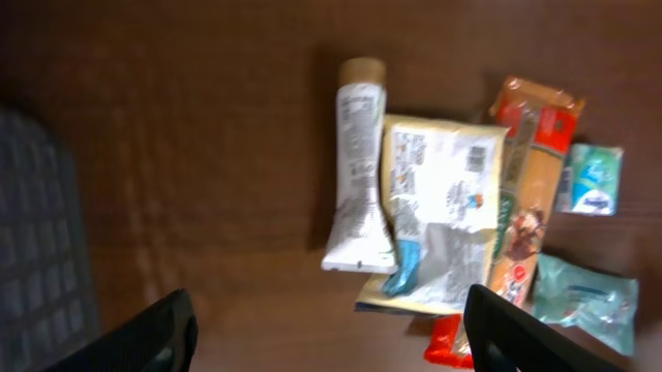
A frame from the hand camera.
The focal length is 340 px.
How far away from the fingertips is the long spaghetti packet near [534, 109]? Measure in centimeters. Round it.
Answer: 35
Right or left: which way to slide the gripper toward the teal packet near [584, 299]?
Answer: right
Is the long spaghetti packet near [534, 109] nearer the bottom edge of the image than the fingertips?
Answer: no
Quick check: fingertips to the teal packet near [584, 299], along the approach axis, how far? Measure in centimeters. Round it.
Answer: 19
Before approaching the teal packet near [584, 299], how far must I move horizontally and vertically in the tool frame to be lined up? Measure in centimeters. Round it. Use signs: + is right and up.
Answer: [27, -19]
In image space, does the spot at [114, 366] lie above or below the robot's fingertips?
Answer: below
